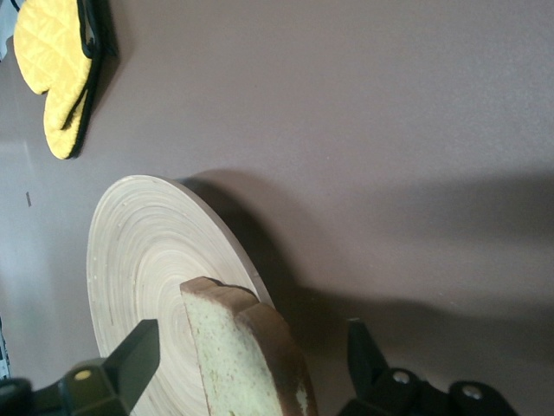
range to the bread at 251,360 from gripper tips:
2.0 centimeters.
